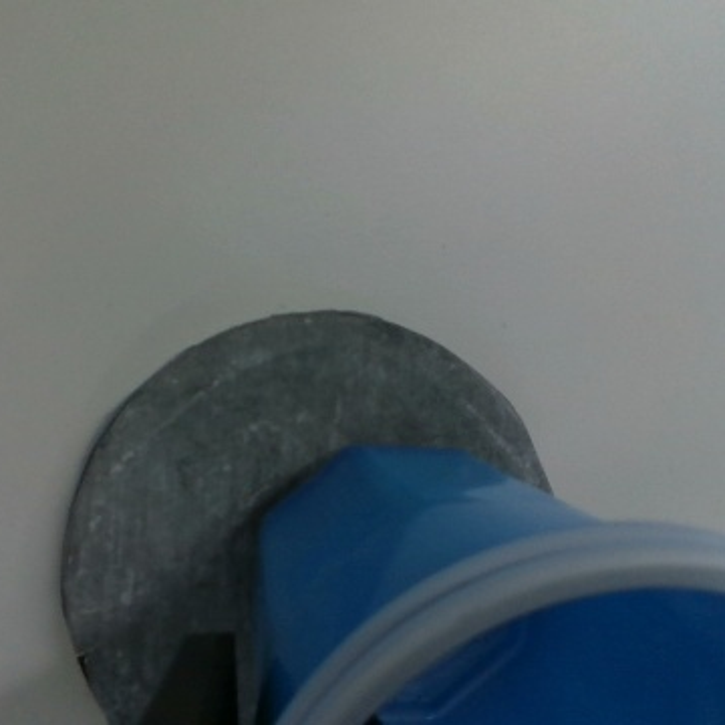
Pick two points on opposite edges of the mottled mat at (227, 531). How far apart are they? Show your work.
Real size: about 8.1 cm
Opposite edges: (76, 653), (450, 353)
Size in the image = sqrt((450 - 76)^2 + (653 - 353)^2) = 479 px
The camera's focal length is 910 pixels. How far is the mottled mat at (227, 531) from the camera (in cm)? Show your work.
Distance from the camera = focal length * real size / size in the image = 910 * 8.1 / 479 = 15.4 cm
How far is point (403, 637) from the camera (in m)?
0.15
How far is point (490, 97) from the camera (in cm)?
15.0
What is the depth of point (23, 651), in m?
0.15
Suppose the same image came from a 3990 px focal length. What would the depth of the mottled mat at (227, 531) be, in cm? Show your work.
Distance from the camera = focal length * real size / size in the image = 3990 * 8.1 / 479 = 67.5 cm
